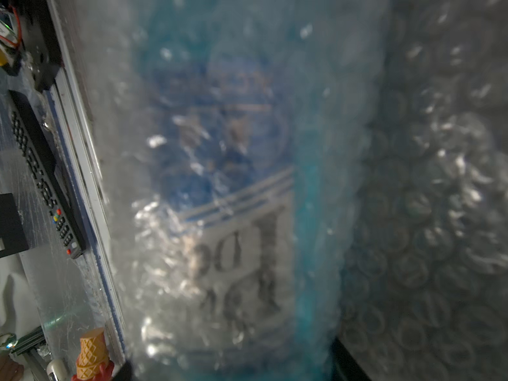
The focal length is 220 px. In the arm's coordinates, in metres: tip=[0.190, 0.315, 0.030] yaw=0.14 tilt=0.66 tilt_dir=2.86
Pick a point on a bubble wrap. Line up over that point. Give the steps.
Bubble wrap: at (452, 303)
Where the gripper would land: (268, 295)
Offset right in the picture ≈ 0.065 m
Offset up in the picture ≈ 0.025 m (measured parallel to the ground, though from here the point appears below the landing spot)
Picture right, in the arm's axes = (cos(yaw), sin(yaw)) = (cos(0.14), sin(0.14)) = (0.990, 0.140)
Picture up, in the arm's axes = (-sin(yaw), cos(yaw)) = (-0.140, 0.990)
Move = offset right * picture right + offset up * picture up = 0.065 * (0.990, 0.140) + 0.025 * (-0.140, 0.990) = (0.061, 0.034) m
New position = tip + move = (0.190, 0.315) + (0.061, 0.034) = (0.251, 0.349) m
Distance to move = sqrt(0.061^2 + 0.034^2) = 0.070 m
Already lined up (within 0.02 m)? 0.070 >= 0.02, so no
